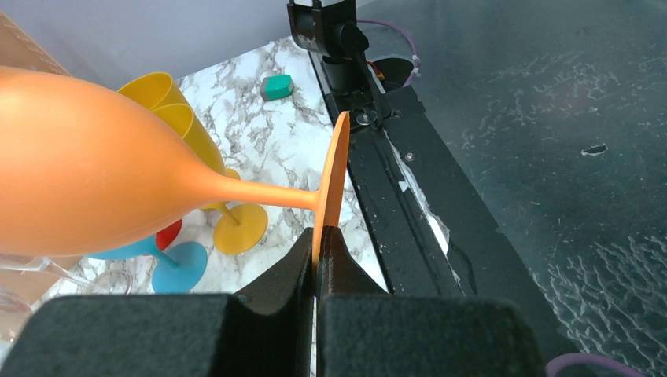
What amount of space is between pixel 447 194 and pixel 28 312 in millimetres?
418

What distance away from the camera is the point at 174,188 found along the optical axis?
0.135 m

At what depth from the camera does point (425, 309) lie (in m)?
0.033

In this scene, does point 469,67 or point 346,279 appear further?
point 469,67

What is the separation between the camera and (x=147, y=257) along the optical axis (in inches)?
17.48

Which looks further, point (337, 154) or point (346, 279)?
point (337, 154)

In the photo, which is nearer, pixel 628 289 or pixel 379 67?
pixel 628 289

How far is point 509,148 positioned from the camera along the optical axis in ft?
1.304

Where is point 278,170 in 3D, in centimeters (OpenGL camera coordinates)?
(-8.1, 3.0, -47.7)

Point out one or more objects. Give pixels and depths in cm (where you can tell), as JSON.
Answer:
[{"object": "blue glass", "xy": [181, 266]}, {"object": "orange wine glass", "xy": [94, 165]}, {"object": "marble table", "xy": [268, 157], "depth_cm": 49.9}, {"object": "small teal block", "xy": [278, 87], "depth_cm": 57.2}]

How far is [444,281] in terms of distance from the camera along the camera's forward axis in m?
0.326

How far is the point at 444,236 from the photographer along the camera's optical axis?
13.91 inches

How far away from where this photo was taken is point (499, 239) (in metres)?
0.336

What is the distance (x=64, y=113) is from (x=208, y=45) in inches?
27.78

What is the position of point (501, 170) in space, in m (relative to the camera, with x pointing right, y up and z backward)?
(0.186, 0.025, -0.383)

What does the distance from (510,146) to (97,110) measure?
40.2 cm

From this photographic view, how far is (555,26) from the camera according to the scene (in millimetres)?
505

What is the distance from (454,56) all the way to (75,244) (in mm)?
538
